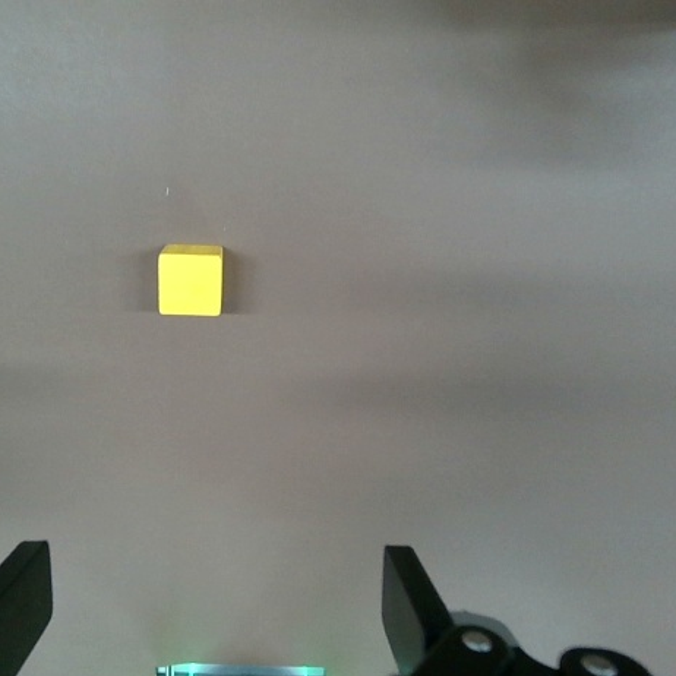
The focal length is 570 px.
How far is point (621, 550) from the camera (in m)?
0.602
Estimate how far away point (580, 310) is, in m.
0.511
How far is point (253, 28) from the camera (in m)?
0.431
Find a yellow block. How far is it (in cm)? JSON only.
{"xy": [189, 267], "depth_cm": 44.7}
